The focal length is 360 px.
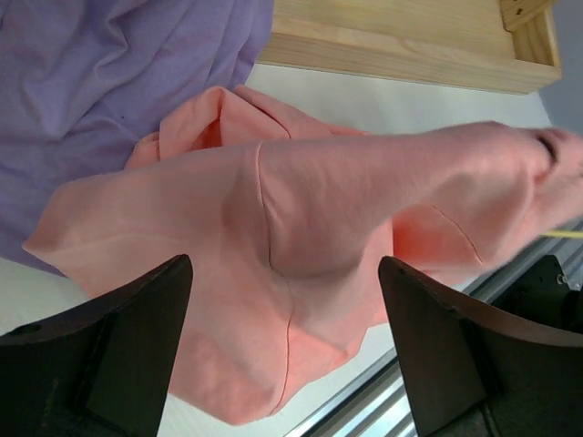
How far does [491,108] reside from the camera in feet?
1.625

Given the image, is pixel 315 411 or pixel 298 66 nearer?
pixel 315 411

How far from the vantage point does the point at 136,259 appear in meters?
0.195

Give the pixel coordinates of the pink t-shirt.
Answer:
(301,208)

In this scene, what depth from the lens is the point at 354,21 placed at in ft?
1.335

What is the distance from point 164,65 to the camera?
0.842 ft

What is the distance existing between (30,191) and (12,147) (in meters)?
0.033

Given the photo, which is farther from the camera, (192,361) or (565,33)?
(565,33)

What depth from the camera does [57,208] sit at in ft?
0.612

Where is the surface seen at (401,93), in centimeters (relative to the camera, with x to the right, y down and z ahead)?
(13.2, -15.6, 42.9)

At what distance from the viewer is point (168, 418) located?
28.2 centimetres

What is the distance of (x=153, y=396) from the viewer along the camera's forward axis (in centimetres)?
10.9

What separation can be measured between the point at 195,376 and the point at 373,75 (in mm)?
365

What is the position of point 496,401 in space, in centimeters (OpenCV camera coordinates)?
(4.0, 3.6, 7.0)

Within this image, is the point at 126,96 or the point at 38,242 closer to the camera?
the point at 38,242

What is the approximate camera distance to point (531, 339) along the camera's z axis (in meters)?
0.066

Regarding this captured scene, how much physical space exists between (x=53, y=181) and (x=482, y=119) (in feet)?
1.687

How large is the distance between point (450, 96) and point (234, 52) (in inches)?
12.31
